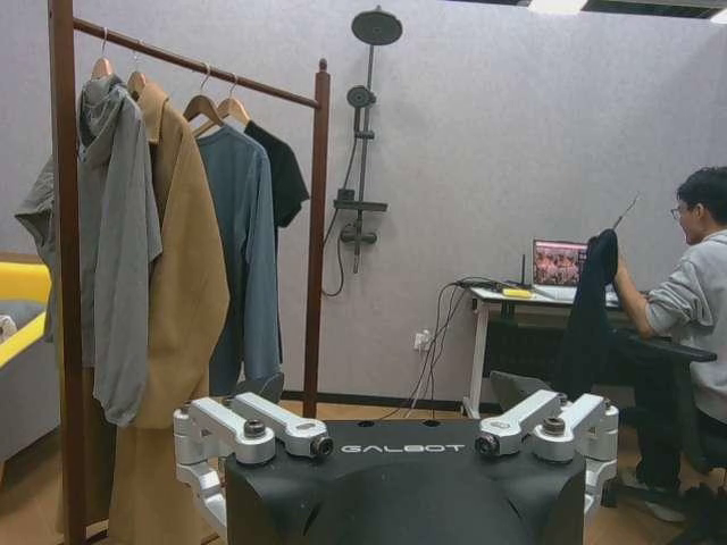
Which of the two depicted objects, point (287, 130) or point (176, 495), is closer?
point (176, 495)

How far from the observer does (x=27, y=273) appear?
1879mm

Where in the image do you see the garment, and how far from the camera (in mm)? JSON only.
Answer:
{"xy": [591, 313], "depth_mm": 1363}

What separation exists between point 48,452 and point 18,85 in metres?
1.732

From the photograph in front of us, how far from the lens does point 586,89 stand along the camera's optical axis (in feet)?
7.514

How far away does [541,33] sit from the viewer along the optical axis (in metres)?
2.260

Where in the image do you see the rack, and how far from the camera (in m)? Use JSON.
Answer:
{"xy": [316, 239], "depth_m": 1.499}

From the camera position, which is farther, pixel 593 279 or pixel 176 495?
pixel 593 279

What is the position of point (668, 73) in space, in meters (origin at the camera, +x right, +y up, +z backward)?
(1.546, 1.055, -2.276)

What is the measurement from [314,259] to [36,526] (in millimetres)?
1238

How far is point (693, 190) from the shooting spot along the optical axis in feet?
4.915

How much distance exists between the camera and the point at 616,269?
148.8cm

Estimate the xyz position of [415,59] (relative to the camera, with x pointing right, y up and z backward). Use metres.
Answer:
(0.250, 1.124, -2.282)

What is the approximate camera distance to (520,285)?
7.307 ft

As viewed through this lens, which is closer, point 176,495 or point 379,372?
point 176,495

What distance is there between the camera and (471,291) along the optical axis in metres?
2.081

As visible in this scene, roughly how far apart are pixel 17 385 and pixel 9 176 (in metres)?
1.291

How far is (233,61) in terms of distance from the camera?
7.510 ft

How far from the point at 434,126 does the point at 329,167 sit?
582 mm
